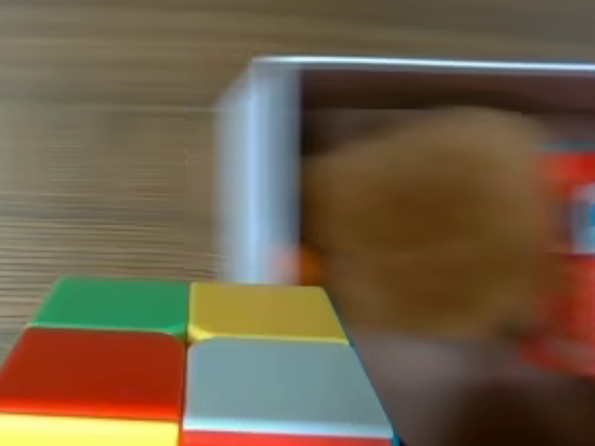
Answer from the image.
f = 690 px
> The surface at (x=345, y=135) — depth, in millimeters? Answer in a sentence.
The distance between the lens and the surface at (x=345, y=135) is 320 mm.
> Depth reading at the surface at (x=566, y=125), in millimeters? Answer in a sentence.
The distance from the camera to the surface at (x=566, y=125) is 347 mm.
> Is it the case that the surface at (x=400, y=354) lies farther from the camera than the surface at (x=381, y=240)?
yes
